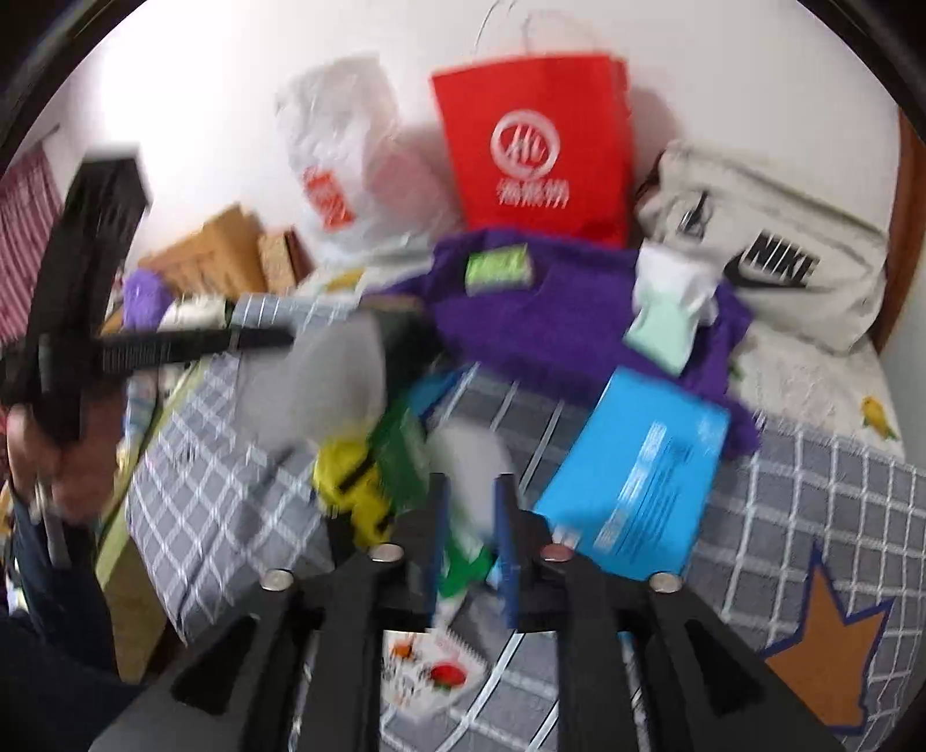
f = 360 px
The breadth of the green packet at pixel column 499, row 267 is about 7.8 centimeters.
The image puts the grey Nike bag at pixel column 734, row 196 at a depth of 26.1 centimeters.
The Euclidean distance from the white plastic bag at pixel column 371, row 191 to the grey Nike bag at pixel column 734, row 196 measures 44.3 centimeters.
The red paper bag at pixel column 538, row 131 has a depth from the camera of 32.5 centimeters.
